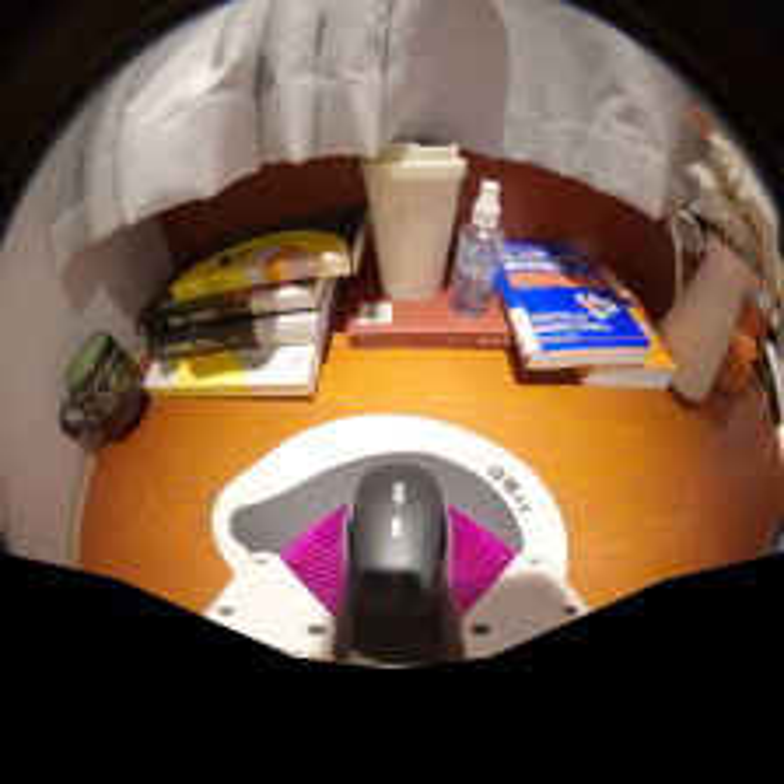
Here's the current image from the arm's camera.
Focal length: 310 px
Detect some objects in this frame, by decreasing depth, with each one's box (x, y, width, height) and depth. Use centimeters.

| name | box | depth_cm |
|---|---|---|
| red book | [346, 256, 165, 94] | 29.8 |
| yellow black book | [168, 203, 200, 98] | 26.2 |
| blue book | [497, 242, 154, 129] | 26.1 |
| clear spray bottle | [452, 178, 56, 140] | 23.3 |
| white cup with lid | [360, 140, 106, 161] | 20.3 |
| white gray mouse pad | [231, 452, 294, 101] | 19.6 |

